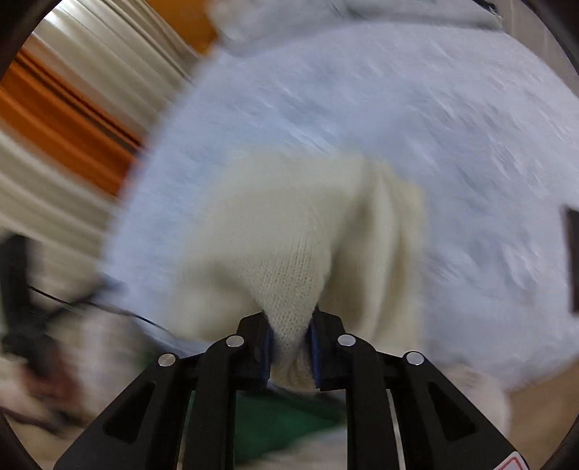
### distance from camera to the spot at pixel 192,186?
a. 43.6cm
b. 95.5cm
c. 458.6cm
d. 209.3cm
a.

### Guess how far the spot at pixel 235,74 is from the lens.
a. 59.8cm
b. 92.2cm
a.

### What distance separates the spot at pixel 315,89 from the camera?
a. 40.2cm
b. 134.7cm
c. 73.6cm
a.

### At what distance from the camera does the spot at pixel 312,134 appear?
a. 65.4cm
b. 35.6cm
b.

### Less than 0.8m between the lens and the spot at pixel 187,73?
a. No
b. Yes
a.

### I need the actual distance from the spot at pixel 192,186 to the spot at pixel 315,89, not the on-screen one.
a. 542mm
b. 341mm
b.

